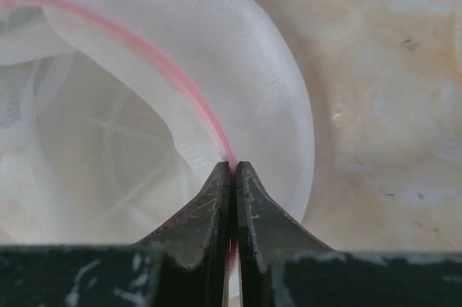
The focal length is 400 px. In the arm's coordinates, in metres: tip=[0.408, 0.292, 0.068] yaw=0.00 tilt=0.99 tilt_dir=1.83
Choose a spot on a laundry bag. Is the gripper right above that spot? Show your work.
Laundry bag: pixel (36, 131)
Going straight down, the gripper lands at: (271, 164)
Gap right in the image ≈ -0.120 m
Gap up in the image ≈ 0.015 m
Image right, in the arm's axes = (cos(yaw), sin(yaw)) = (cos(0.00), sin(0.00)) = (1.000, 0.000)
Image up, in the arm's axes = (-sin(yaw), cos(yaw)) = (0.000, 1.000)
Move = gap right × image right + gap up × image up = -0.120 × (1.000, 0.000) + 0.015 × (0.000, 1.000) = (-0.120, 0.015) m
New position = tip + move = (0.408, 0.292) + (-0.120, 0.015) = (0.288, 0.307) m
Length of the move = √((-0.120)² + 0.015²) = 0.121 m
Lined up (within 0.02 m)? 0.121 ≥ 0.02, so no
